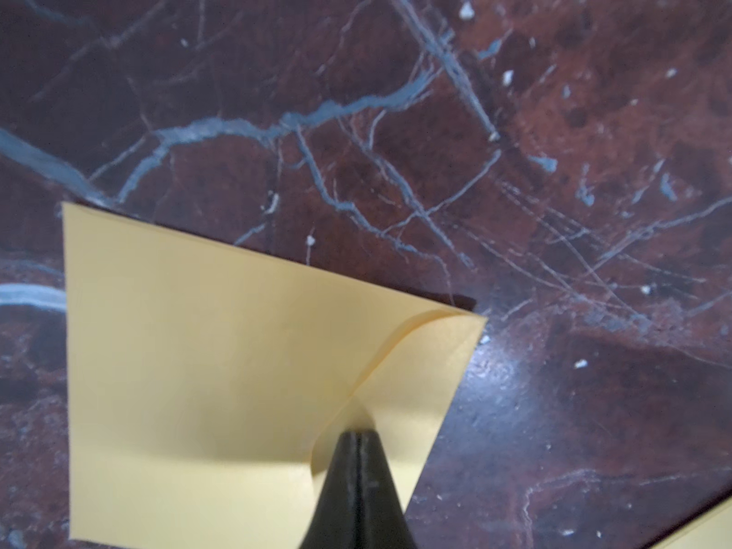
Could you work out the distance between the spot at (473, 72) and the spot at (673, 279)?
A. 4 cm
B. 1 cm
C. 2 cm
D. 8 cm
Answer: D.
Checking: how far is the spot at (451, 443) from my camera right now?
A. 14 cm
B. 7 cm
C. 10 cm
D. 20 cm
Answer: C.
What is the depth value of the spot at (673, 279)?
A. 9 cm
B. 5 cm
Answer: A.
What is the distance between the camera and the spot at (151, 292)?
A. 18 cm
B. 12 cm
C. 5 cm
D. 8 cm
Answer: D.
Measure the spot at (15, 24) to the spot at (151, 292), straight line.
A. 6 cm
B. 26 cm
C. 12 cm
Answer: A.
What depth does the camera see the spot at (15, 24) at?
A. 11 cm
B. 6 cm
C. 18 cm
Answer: B.
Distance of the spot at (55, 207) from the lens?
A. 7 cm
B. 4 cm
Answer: A.
